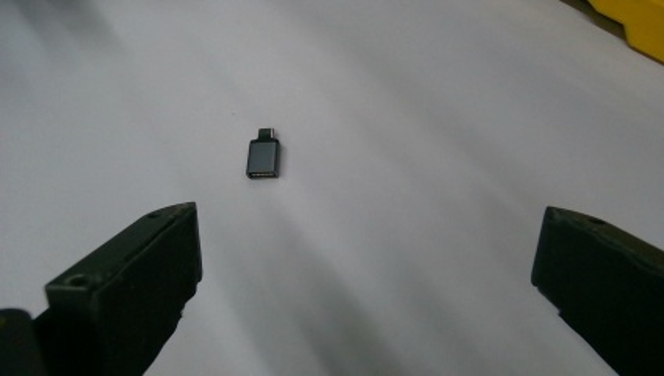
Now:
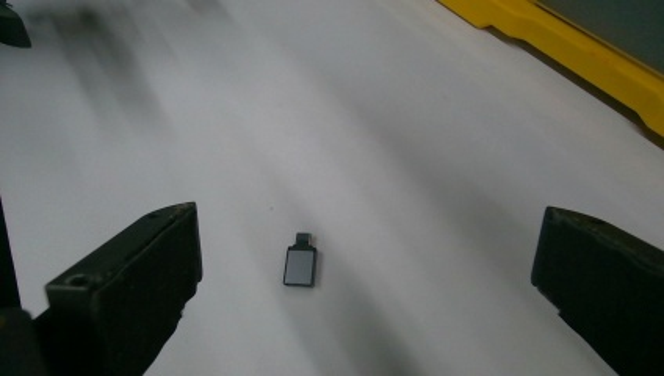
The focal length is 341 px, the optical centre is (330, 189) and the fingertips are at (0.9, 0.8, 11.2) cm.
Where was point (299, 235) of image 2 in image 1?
[262, 130]
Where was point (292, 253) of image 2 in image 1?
[254, 145]
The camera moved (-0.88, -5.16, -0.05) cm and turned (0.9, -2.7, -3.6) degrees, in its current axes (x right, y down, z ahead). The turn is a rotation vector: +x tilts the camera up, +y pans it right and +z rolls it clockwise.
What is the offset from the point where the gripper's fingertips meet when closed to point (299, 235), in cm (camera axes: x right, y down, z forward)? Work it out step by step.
In image 1: (262, 130)
Lens distortion: small
Corrected for the turn = (262, 130) rotated by (-0.9, 2.7, 3.6) degrees = (282, 132)
Parallax in y = 132 - 235 = -103 px
Pixels from centre = 132 - 189 = -57 px
Depth = (focal length * move down - pixels from centre * move ahead) / parallax = (341 * (-5.16) - (-57) * (-0.05)) / (-103) = (-1759.56 - 2.85) / (-103) = -1762.41 / (-103) = 17.1 cm
Right of the camera = (x - centre x) * depth / focal length = (299 - 330) * 17.1 / 341 = -1.6 cm
Down from the camera = (y - centre y) * depth / focal length = (235 - 189) * 17.1 / 341 = 2.3 cm
Offset = (right, down, depth) - fingertips = (-1.6, 2.3, 17.1) - (0.9, 0.8, 11.2) = (-2.5, 1.5, 5.9) cm
Would closing now pinch that exact spot? no
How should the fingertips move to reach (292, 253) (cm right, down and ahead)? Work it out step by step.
In image 1: (254, 145)
Lens distortion: small
Corrected for the turn = (254, 145) rotated by (-0.9, 2.7, 3.6) degrees = (274, 147)
Parallax in y = 147 - 253 = -106 px
Pixels from centre = 147 - 189 = -42 px
Depth = (focal length * move down - pixels from centre * move ahead) / parallax = (341 * (-5.16) - (-42) * (-0.05)) / (-106) = (-1759.56 - 2.1) / (-106) = -1761.66 / (-106) = 16.6 cm
Right of the camera = (x - centre x) * depth / focal length = (292 - 330) * 16.6 / 341 = -1.8 cm
Down from the camera = (y - centre y) * depth / focal length = (253 - 189) * 16.6 / 341 = 3.1 cm
Offset = (right, down, depth) - fingertips = (-1.8, 3.1, 16.6) - (0.9, 0.8, 11.2) = (-2.7, 2.3, 5.4) cm
Would closing now pinch that exact spot? no
